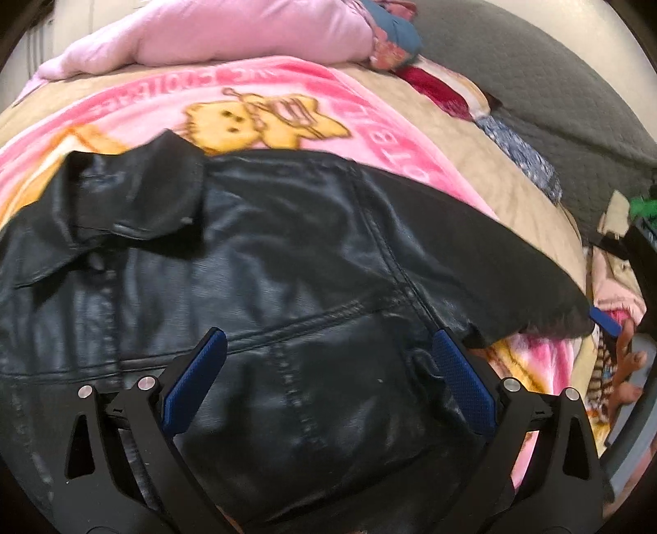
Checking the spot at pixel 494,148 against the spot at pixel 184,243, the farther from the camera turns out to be the spot at pixel 494,148.
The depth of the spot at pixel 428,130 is 453 millimeters.
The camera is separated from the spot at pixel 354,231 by 191 millimeters.
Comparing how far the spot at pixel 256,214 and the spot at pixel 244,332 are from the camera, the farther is the spot at pixel 256,214.
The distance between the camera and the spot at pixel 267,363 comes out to 139 millimeters.
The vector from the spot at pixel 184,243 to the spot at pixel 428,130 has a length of 503 millimeters.
